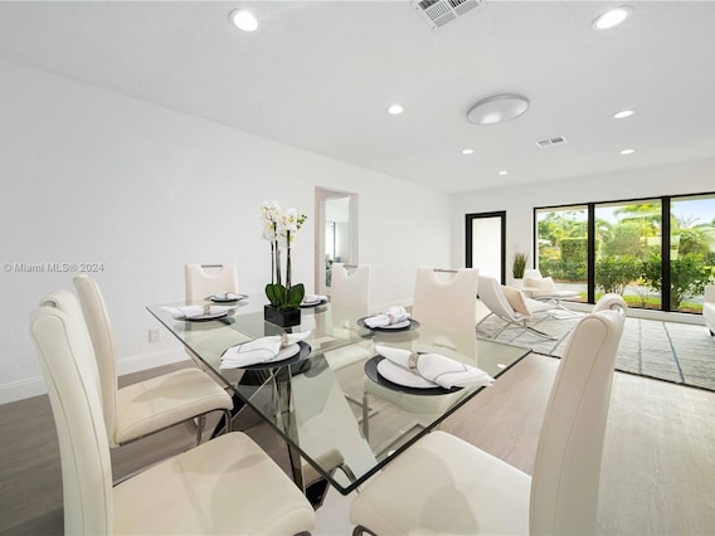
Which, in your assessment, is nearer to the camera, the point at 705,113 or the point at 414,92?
the point at 414,92

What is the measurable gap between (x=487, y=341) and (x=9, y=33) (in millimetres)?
3435

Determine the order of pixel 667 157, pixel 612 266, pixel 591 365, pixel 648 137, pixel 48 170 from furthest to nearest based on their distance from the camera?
1. pixel 612 266
2. pixel 667 157
3. pixel 648 137
4. pixel 48 170
5. pixel 591 365

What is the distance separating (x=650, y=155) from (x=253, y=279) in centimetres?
583

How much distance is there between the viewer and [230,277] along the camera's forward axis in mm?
2656

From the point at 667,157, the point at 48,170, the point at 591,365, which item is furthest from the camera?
the point at 667,157

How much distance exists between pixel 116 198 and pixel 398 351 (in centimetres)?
287

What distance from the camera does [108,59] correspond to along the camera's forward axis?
6.87 feet

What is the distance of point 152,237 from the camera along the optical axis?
275cm

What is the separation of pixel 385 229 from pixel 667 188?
456 cm

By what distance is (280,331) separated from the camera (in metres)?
1.58

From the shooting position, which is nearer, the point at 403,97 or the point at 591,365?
the point at 591,365

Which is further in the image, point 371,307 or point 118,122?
point 371,307

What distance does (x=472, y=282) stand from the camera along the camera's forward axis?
6.64 ft

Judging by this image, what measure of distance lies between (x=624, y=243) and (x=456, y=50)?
17.9ft

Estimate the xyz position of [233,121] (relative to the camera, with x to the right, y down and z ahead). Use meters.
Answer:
(-1.33, -1.56, 3.12)

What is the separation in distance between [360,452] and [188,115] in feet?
11.3

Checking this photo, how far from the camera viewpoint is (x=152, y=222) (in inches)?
108

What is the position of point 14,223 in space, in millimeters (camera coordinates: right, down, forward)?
(-2547, -329, 2097)

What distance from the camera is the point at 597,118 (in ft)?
10.6

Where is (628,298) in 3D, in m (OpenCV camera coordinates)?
(4.84, 0.56, 5.59)

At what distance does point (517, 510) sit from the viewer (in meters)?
0.75

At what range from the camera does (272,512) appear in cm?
73
